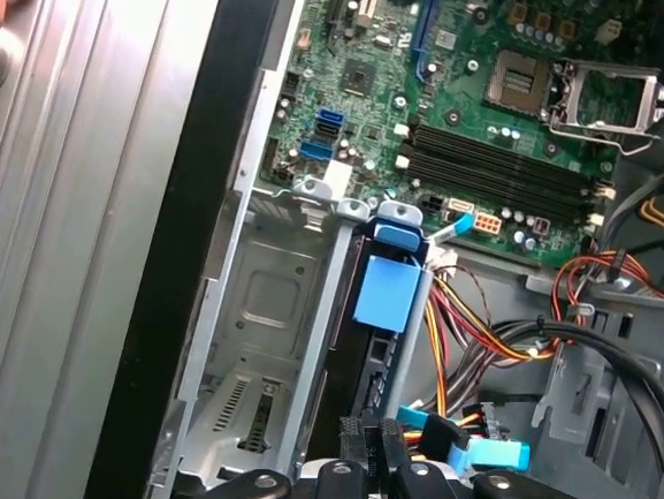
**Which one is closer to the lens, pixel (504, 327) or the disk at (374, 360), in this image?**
disk at (374, 360)

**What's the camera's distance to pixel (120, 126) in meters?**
0.331

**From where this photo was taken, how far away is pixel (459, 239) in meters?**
0.330

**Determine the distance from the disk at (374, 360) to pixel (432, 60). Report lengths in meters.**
0.235

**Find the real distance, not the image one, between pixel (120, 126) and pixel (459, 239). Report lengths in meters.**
0.258

